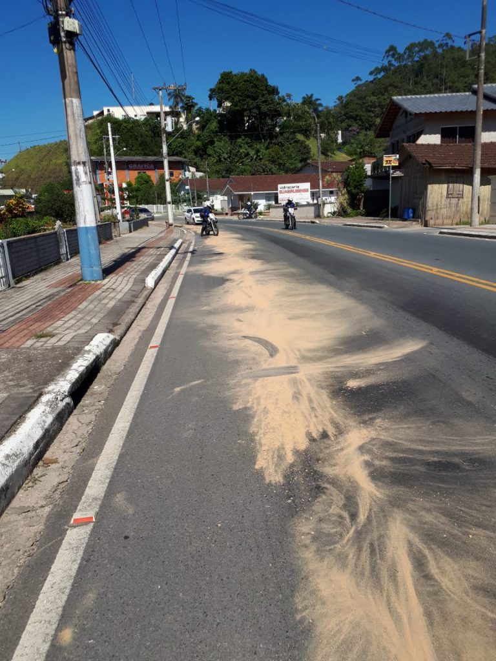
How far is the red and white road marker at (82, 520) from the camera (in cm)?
328.8
